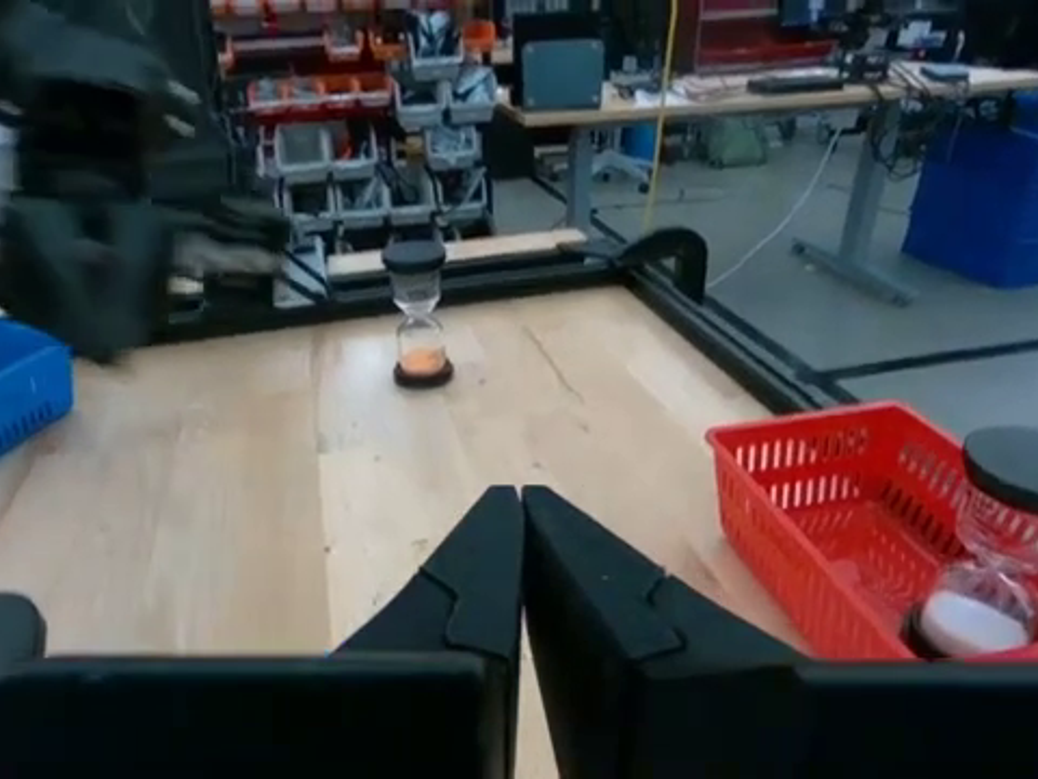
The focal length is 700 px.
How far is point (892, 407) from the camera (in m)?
0.36
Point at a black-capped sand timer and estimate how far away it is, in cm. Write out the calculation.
Pixel: (414, 258)
Endpoints: (412, 240), (423, 389)
Apparent span = sqrt((423 - 412)**2 + (389 - 240)**2) = 149 px
Actual span ~ 10.9 cm
Depth = focal length * actual span / apparent span = 700 * 10.9 / 149 = 51.2 cm
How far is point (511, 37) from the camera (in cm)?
202.7
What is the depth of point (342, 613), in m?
0.34
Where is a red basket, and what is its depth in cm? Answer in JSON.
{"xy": [842, 479], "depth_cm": 37.4}
